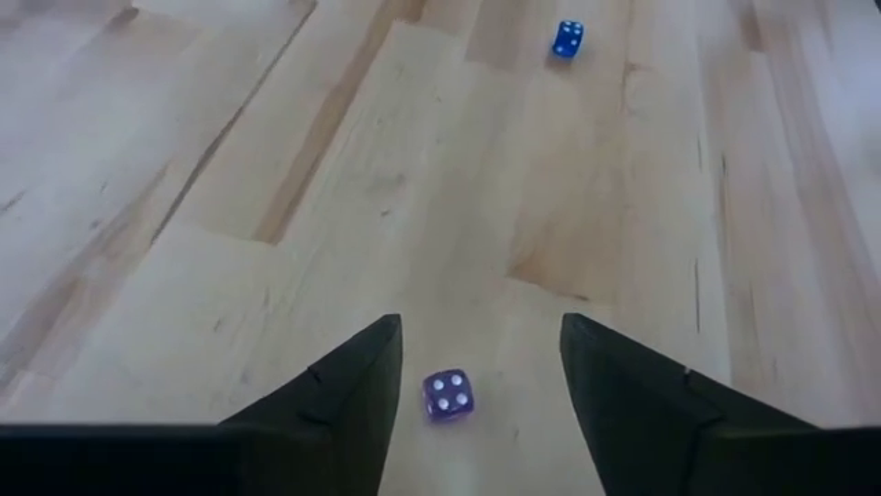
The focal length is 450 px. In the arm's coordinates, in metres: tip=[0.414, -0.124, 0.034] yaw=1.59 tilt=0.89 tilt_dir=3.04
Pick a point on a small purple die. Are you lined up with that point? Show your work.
Small purple die: at (448, 393)
Where the gripper would land if lowered straight down: (459, 373)
Offset right in the picture ≈ -0.003 m
Offset up in the picture ≈ -0.007 m
Picture right, in the arm's axes = (cos(yaw), sin(yaw)) = (cos(1.59), sin(1.59)) = (-0.019, 1.000)
Picture up, in the arm's axes = (-sin(yaw), cos(yaw)) = (-1.000, -0.019)
Move = offset right * picture right + offset up * picture up = -0.003 * (-0.019, 1.000) + (-0.007) * (-1.000, -0.019) = (0.007, -0.003) m
Target = tip + move = (0.414, -0.124) + (0.007, -0.003) = (0.421, -0.127) m
Distance to move = sqrt(0.007^2 + (-0.003)^2) = 0.008 m
Lined up (within 0.02 m)? 0.008 < 0.02, so yes
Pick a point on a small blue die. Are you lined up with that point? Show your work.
Small blue die: at (570, 32)
Where the gripper would land if lowered straight down: (459, 373)
Offset right in the picture ≈ 0.065 m
Offset up in the picture ≈ 0.186 m
Picture right, in the arm's axes = (cos(yaw), sin(yaw)) = (cos(1.59), sin(1.59)) = (-0.019, 1.000)
Picture up, in the arm's axes = (-sin(yaw), cos(yaw)) = (-1.000, -0.019)
Move = offset right * picture right + offset up * picture up = 0.065 * (-0.019, 1.000) + 0.186 * (-1.000, -0.019) = (-0.187, 0.061) m
Target = tip + move = (0.414, -0.124) + (-0.187, 0.061) = (0.227, -0.063) m
Distance to move = sqrt((-0.187)^2 + 0.061^2) = 0.197 m
Lined up (within 0.02 m)? 0.197 >= 0.02, so no
